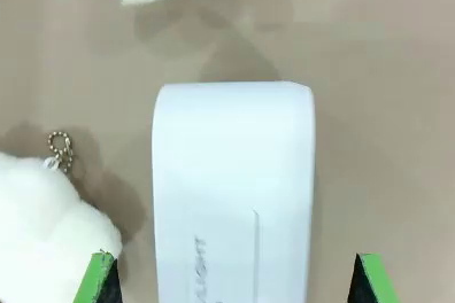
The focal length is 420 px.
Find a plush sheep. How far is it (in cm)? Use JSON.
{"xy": [18, 225], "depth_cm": 16.4}
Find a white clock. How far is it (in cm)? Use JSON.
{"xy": [233, 220], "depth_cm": 12.1}
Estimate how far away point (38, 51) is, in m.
0.185
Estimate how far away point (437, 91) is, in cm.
17.9
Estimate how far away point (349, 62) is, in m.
0.179
